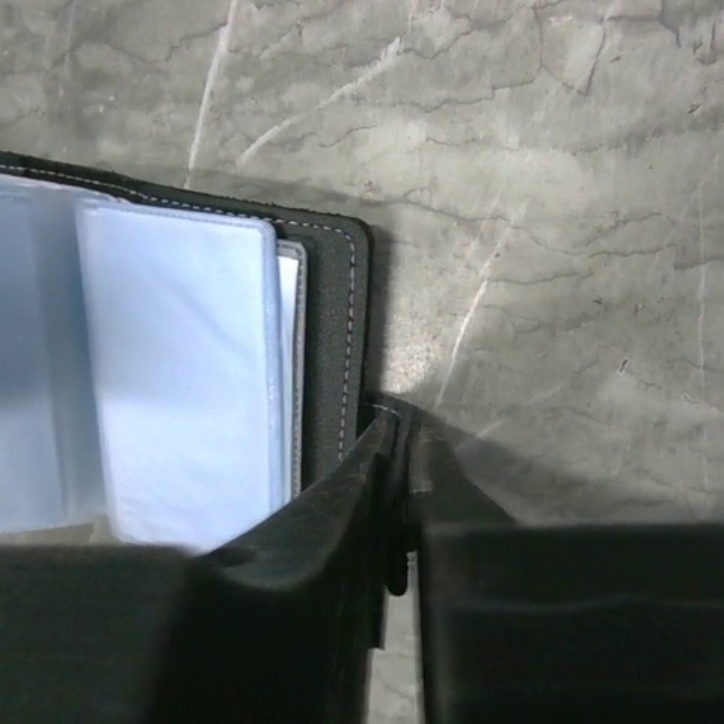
find the forward offset of the card holder at (334,237) from the fingertips along the approach axis
(in centimetres) Answer: Approx. 2.8 cm.
Operator question: is the card holder at (334,237) to the gripper's left in this view? Return a boolean. Answer: True
